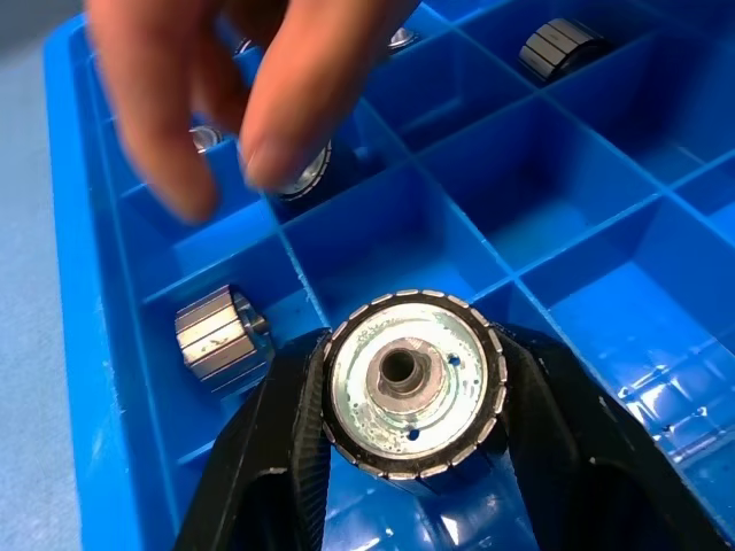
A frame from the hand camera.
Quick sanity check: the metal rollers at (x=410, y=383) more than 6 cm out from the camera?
yes
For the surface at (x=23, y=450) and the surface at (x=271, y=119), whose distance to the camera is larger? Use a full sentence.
Of the pair the surface at (x=23, y=450) and the surface at (x=271, y=119), the one farther out is the surface at (x=23, y=450).
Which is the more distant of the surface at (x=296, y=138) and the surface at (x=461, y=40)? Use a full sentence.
Looking at the surface at (x=296, y=138) and the surface at (x=461, y=40), the one further back is the surface at (x=461, y=40).
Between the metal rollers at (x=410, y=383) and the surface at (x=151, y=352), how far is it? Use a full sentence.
The distance from the surface at (x=151, y=352) to the metal rollers at (x=410, y=383) is 8.0 cm.
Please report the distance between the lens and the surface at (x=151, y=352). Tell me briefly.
The surface at (x=151, y=352) sits 12.7 cm from the camera.
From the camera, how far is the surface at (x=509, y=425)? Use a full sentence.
Relative to the camera, the surface at (x=509, y=425) sits at a depth of 8.9 cm.
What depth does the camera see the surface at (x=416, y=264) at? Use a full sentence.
Relative to the camera, the surface at (x=416, y=264) sits at a depth of 16.5 cm.
